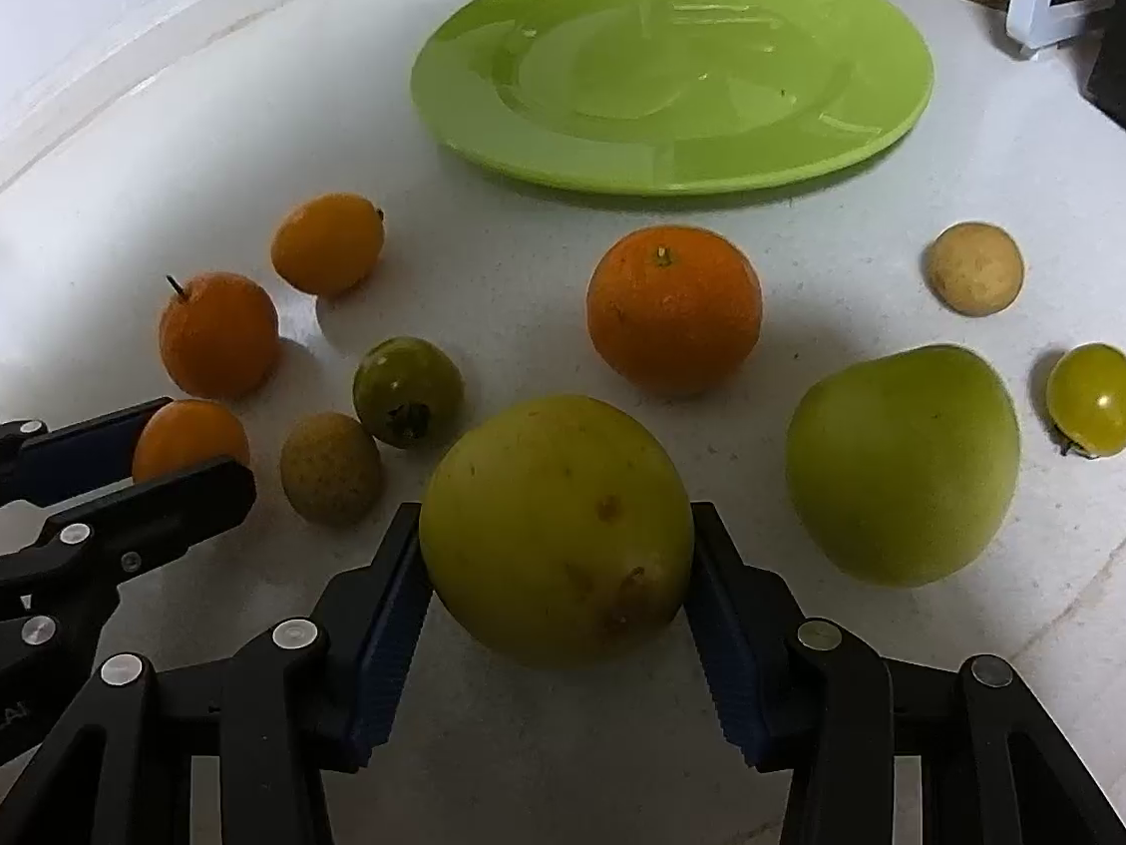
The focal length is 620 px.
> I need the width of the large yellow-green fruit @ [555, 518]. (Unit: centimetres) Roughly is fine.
about 4 centimetres
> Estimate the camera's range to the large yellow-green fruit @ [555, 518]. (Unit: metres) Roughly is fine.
about 0.09 metres
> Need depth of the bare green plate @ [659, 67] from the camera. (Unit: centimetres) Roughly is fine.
about 24 centimetres
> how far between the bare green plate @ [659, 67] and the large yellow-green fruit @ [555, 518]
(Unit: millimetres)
about 210 millimetres
